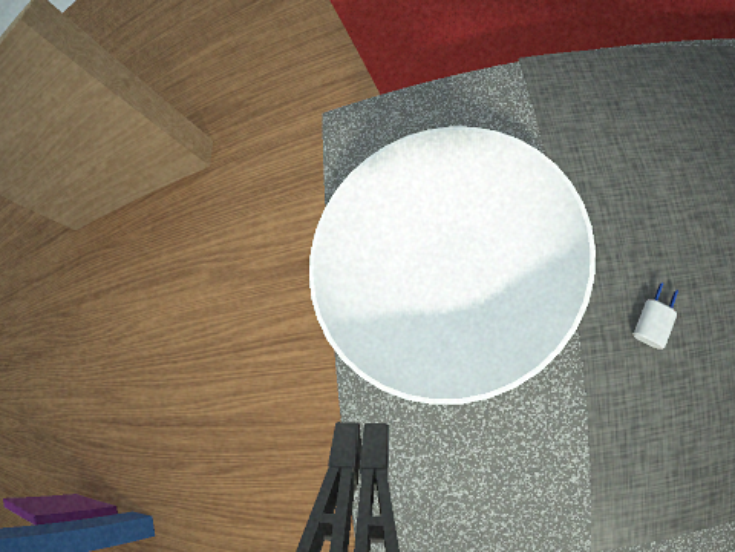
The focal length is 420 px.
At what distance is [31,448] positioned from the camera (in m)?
1.401

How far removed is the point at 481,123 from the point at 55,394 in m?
1.900

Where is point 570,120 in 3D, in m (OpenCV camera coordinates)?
(0.169, -0.132, 0.303)

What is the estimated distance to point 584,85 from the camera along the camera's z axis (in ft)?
1.006

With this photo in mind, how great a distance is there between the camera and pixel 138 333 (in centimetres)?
126.2

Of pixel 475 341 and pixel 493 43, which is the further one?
pixel 493 43

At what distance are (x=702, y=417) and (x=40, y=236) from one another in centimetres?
256.7

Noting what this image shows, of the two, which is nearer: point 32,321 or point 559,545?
point 559,545

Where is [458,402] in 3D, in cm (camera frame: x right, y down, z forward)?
(4.9, 6.9, 21.6)

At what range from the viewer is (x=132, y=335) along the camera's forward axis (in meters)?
1.272

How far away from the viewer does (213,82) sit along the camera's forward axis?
1.499 m

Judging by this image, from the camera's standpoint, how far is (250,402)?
103.9cm

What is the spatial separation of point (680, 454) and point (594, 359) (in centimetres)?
9.8

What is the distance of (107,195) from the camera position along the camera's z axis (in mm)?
1394

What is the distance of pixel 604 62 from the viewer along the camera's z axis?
30.5 centimetres

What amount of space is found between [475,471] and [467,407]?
0.154 feet

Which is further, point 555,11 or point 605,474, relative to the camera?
point 555,11
